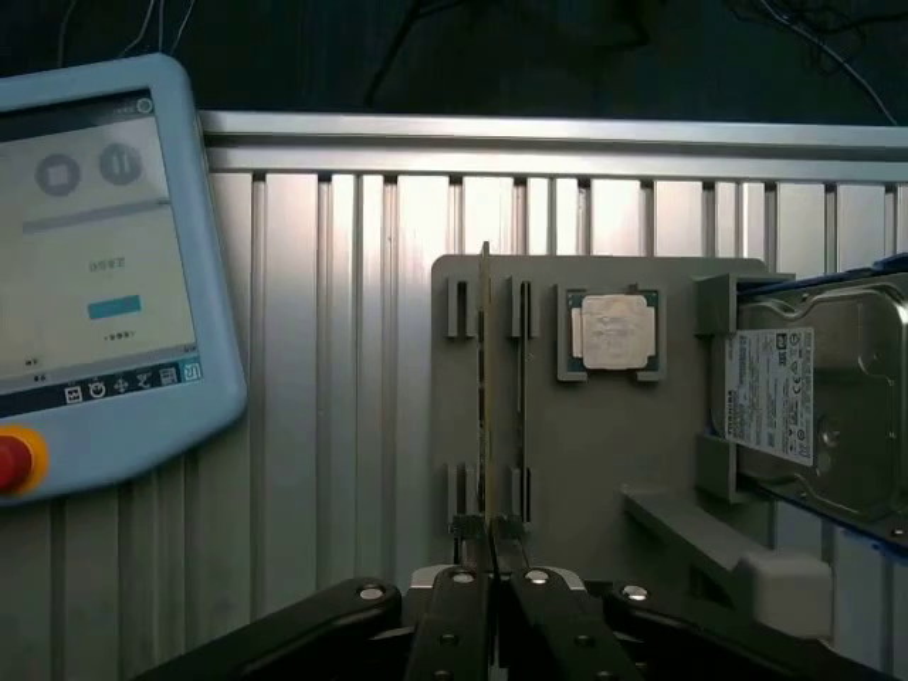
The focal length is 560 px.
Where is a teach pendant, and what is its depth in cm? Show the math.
Pixel: (101, 284)
Opposite edges: (63, 70), (128, 479)
Apparent size = √((128 − 63)² + (479 − 70)²) = 414 px
True size ≈ 22.5 cm
Distance = focal length × true size ÷ apparent size = 560 × 22.5 ÷ 414 = 30.4 cm
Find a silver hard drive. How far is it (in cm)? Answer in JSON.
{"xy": [823, 412], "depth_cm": 23.6}
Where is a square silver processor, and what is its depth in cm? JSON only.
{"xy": [615, 331], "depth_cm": 32.3}
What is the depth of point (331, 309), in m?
0.338
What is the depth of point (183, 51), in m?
1.157
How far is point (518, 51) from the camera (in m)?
1.174
